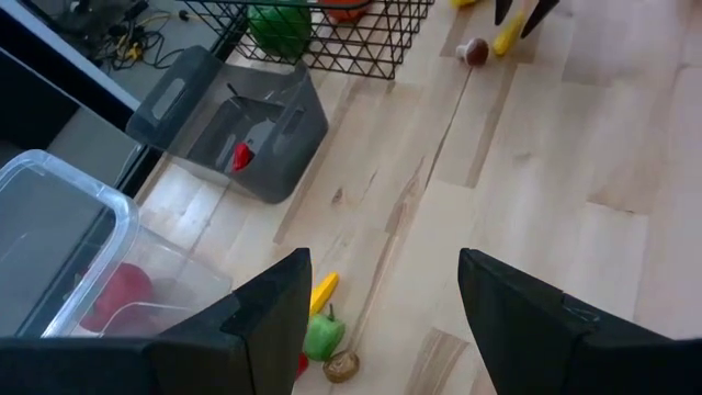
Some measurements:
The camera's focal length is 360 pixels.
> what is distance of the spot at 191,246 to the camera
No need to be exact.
Depth: 40 centimeters.
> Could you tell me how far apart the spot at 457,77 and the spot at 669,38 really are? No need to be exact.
19 centimeters or so.
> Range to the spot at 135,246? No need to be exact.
Roughly 24 centimeters.
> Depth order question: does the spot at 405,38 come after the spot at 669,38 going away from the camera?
yes
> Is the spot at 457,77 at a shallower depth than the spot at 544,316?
no
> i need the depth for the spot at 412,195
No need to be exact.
Its depth is about 34 centimeters.
